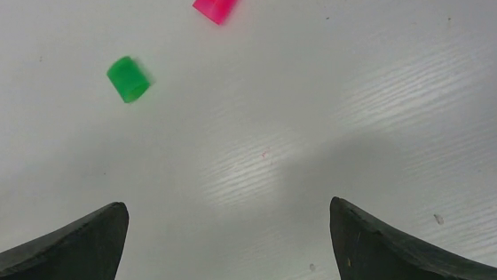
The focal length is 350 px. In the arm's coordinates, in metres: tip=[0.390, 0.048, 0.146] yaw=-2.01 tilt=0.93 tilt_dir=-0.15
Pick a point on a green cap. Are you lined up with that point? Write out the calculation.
Green cap: pixel (126, 76)
Where the gripper would land, going straight down: (289, 189)
Offset right in the image ≈ -0.131 m
Offset up in the image ≈ 0.092 m
Image right, in the arm's axes = (cos(yaw), sin(yaw)) = (cos(-2.01), sin(-2.01)) = (-0.425, -0.905)
Image up, in the arm's axes = (-sin(yaw), cos(yaw)) = (0.905, -0.425)
Move = offset right × image right + offset up × image up = -0.131 × (-0.425, -0.905) + 0.092 × (0.905, -0.425) = (0.139, 0.079) m
Target = tip + move = (0.390, 0.048) + (0.139, 0.079) = (0.529, 0.127) m
Length of the move = √(0.139² + 0.079²) = 0.160 m
Lined up (within 0.02 m)? 0.160 ≥ 0.02, so no
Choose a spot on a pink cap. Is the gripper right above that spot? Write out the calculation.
Pink cap: pixel (216, 0)
Where the gripper would land, going straight down: (289, 189)
Offset right in the image ≈ -0.048 m
Offset up in the image ≈ 0.139 m
Image right, in the arm's axes = (cos(yaw), sin(yaw)) = (cos(-2.01), sin(-2.01)) = (-0.425, -0.905)
Image up, in the arm's axes = (-sin(yaw), cos(yaw)) = (0.905, -0.425)
Move = offset right × image right + offset up × image up = -0.048 × (-0.425, -0.905) + 0.139 × (0.905, -0.425) = (0.146, -0.016) m
Target = tip + move = (0.390, 0.048) + (0.146, -0.016) = (0.536, 0.032) m
Length of the move = √(0.146² + (-0.016)²) = 0.147 m
Lined up (within 0.02 m)? 0.147 ≥ 0.02, so no
